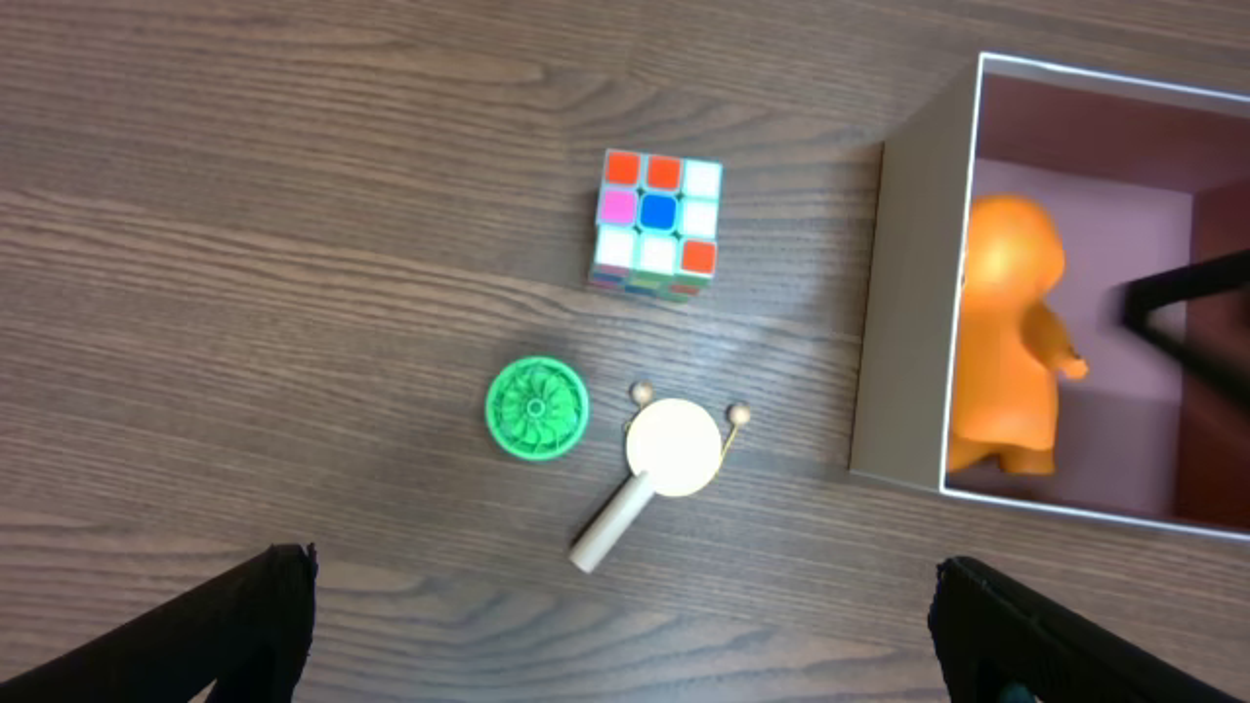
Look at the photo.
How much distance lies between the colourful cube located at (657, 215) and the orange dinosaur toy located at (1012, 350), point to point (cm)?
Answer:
About 17.6 cm
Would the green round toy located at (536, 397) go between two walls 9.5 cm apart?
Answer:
Yes
